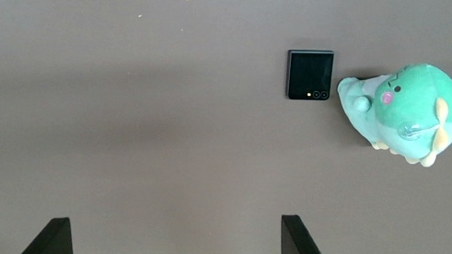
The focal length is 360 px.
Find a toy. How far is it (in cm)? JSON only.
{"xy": [410, 112], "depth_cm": 43.8}
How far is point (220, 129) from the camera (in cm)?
62.5
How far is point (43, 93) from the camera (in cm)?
61.8
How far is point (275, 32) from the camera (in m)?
0.587
